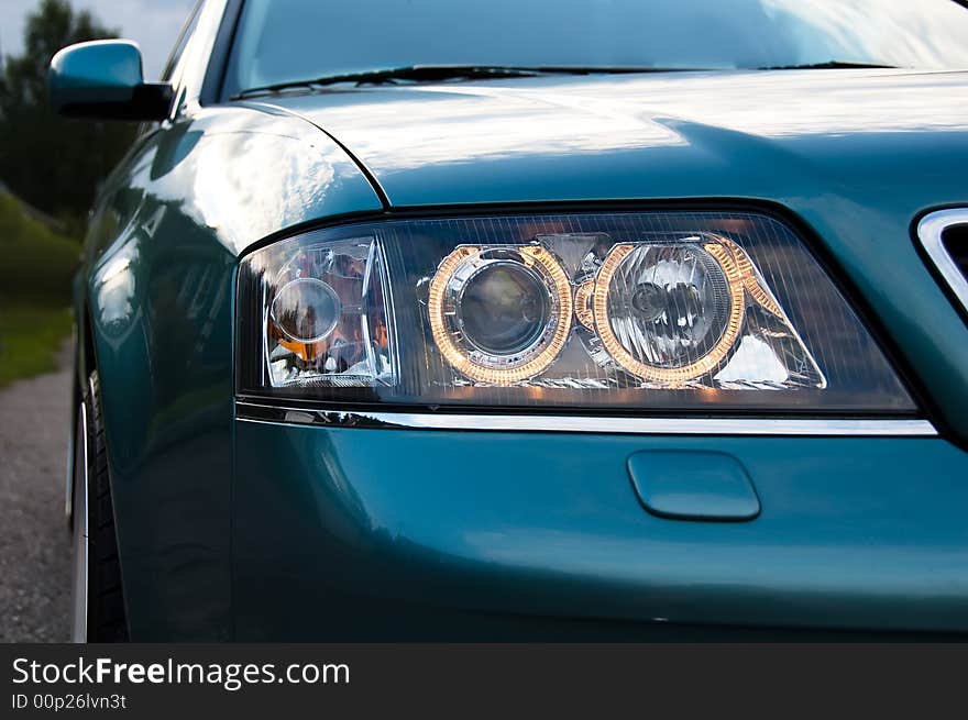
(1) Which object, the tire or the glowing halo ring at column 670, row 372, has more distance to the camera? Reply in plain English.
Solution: In terms of distance to the camera, between the tire and the glowing halo ring at column 670, row 372 the larger belongs to the tire.
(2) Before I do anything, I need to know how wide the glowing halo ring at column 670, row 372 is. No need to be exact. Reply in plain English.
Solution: A gripper closing on the glowing halo ring at column 670, row 372 needs an opening of about 0.1 m.
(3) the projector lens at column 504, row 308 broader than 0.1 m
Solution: no
